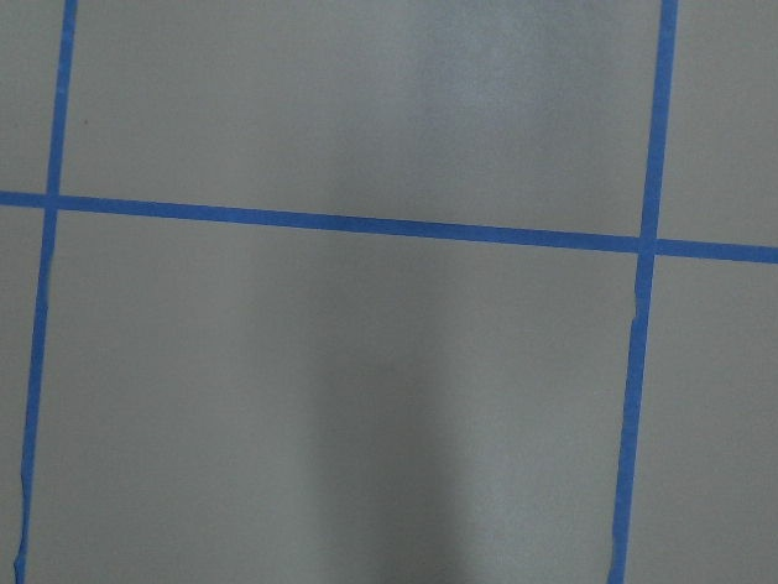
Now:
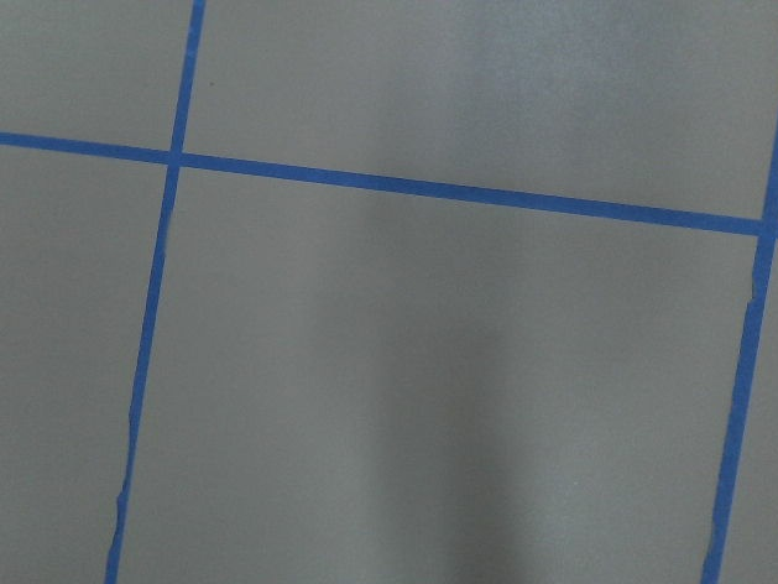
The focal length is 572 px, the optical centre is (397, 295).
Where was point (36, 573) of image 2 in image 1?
out of view
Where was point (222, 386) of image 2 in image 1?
[118, 438]
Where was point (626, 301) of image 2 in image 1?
[519, 324]
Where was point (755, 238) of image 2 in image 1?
[635, 255]
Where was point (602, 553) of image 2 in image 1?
[512, 574]
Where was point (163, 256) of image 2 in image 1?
[46, 305]
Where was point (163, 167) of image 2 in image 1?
[40, 211]
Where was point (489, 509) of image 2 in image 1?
[399, 540]
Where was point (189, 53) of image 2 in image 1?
[60, 90]
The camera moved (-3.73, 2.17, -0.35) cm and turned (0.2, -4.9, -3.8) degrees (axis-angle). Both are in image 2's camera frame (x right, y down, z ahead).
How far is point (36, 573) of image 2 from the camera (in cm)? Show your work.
Same point in image 1: out of view, so can't triangulate
Estimated depth ≈ 42.8 cm
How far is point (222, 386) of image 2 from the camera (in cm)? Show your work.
Same point in image 1: (118, 438)
Lens distortion: small
Corrected for the turn = (118, 438) rotated by (-0.2, 4.9, 3.8) degrees = (168, 418)
Parallax in x = 168 − 222 = -54 px
Pixels from centre = 168 − 397 = -229 px
Depth = (focal length × move right − pixels from centre × move ahead) / parallax = (572 × (-3.73) − (-229) × (-0.35)) / (-54) = (-2133.56 − 80.15) / (-54) = -2213.71 / (-54) = 41.0 cm
